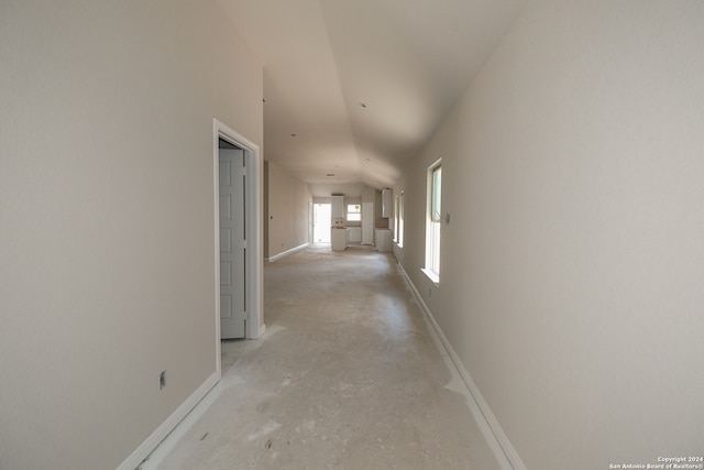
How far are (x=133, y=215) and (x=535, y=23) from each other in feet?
6.91

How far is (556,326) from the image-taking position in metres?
1.34

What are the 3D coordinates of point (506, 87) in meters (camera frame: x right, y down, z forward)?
(0.87, -0.83, 1.86)

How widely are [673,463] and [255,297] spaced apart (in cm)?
310

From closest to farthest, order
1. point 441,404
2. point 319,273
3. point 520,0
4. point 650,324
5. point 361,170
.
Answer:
point 650,324
point 520,0
point 441,404
point 319,273
point 361,170

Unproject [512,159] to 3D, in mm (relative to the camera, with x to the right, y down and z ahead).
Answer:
(868, -411, 1782)

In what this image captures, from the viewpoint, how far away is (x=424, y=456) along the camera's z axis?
177cm

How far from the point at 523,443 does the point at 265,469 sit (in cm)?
127

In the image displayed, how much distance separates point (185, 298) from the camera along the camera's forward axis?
208 cm

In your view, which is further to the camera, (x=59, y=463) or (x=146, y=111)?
(x=146, y=111)

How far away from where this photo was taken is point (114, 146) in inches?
58.1

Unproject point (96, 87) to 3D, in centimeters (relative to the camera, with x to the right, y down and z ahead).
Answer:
(-106, -61, 136)

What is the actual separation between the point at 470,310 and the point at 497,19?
189cm

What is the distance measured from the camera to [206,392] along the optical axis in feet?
7.72

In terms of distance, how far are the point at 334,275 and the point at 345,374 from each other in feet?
14.8

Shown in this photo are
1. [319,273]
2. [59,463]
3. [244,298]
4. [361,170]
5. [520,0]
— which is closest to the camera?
[59,463]

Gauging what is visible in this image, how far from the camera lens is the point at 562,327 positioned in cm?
129

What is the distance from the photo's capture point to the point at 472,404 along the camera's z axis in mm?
2270

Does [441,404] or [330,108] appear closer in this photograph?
[441,404]

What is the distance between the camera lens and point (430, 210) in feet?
15.9

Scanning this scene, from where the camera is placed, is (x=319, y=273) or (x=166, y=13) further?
(x=319, y=273)

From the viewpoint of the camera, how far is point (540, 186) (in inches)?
57.9

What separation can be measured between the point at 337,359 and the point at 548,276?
210 centimetres
